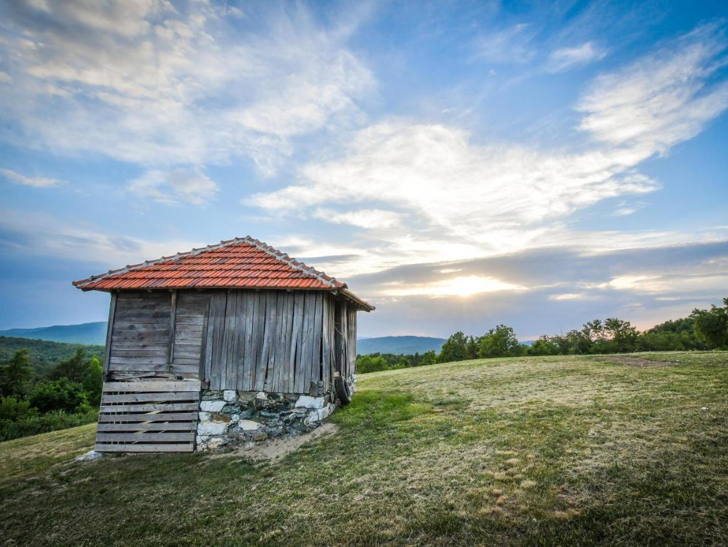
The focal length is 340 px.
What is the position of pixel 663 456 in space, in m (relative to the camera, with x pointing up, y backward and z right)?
(-3.14, -5.76, 5.11)

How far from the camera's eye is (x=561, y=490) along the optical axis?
5162mm

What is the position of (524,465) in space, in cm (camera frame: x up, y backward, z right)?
(-348, -616, 290)

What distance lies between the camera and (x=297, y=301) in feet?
33.6

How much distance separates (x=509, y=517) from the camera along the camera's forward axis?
4.67 m

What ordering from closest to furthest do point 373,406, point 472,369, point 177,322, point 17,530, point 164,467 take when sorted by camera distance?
1. point 17,530
2. point 164,467
3. point 177,322
4. point 373,406
5. point 472,369

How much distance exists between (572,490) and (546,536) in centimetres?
129

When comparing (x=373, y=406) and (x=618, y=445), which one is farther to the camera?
(x=373, y=406)

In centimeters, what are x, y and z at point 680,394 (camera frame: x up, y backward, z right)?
(-342, -951, 894)

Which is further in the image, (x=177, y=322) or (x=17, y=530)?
(x=177, y=322)

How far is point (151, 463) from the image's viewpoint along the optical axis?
8872 millimetres

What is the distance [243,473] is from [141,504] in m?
1.87

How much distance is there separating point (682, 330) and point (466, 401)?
33518 mm

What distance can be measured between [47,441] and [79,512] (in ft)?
33.3

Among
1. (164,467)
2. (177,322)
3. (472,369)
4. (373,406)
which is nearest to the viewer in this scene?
(164,467)

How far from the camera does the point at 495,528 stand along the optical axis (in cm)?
449

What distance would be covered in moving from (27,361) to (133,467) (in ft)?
112

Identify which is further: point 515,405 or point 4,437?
point 4,437

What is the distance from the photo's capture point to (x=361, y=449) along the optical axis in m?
8.06

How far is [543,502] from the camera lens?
489 centimetres

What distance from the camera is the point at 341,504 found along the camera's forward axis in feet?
18.5

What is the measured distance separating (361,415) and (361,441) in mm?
2261

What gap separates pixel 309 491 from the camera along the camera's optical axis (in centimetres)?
632
